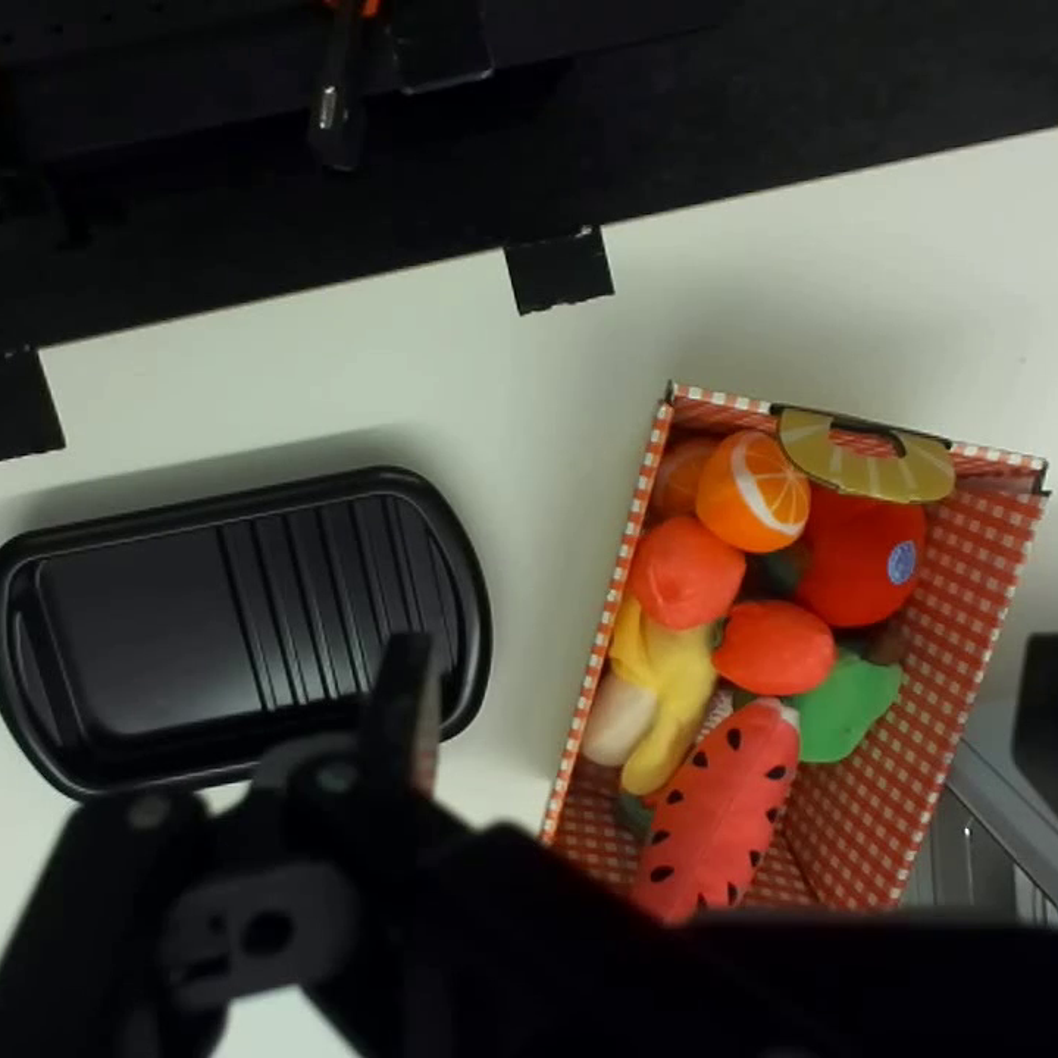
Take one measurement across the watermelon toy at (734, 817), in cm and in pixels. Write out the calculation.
Physical span ≈ 5.5 cm
Edges: (669, 784), (774, 837)
Span in pixels = sqrt((774 - 669)^2 + (837 - 784)^2) = 118 px
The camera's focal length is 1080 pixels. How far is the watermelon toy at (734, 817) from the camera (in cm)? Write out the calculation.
Distance from the camera = focal length * physical span / span in pixels = 1080 * 5.5 / 118 = 50.3 cm
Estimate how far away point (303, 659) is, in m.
0.586
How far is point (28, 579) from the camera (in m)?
0.564
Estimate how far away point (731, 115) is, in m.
1.222
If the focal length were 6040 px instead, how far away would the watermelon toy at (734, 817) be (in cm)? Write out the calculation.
Distance from the camera = focal length * physical span / span in pixels = 6040 * 5.5 / 118 = 281.5 cm
